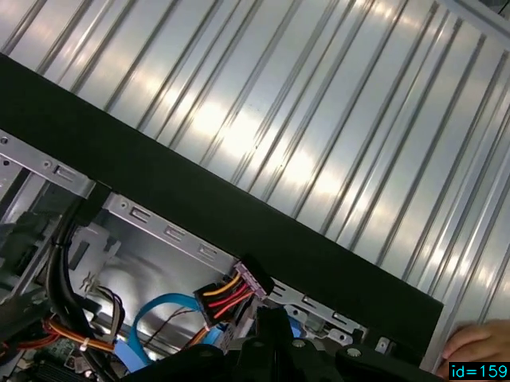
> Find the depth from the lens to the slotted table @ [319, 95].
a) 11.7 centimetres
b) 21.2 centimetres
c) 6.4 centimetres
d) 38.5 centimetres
d
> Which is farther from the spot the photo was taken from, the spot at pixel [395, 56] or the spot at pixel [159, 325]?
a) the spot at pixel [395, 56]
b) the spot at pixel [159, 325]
a
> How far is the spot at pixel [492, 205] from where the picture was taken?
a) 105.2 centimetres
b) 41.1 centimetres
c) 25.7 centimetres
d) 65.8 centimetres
b
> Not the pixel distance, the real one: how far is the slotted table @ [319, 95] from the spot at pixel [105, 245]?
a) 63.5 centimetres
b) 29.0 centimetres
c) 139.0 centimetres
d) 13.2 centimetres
b
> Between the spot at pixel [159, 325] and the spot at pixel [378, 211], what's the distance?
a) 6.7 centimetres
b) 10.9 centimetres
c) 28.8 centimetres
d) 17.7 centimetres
c
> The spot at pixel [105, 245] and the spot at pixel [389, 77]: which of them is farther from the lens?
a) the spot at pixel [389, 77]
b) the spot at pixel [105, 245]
a
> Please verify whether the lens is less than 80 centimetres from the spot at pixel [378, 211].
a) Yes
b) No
a
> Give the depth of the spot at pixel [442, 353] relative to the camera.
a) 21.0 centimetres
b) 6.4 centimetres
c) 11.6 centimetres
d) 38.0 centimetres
d
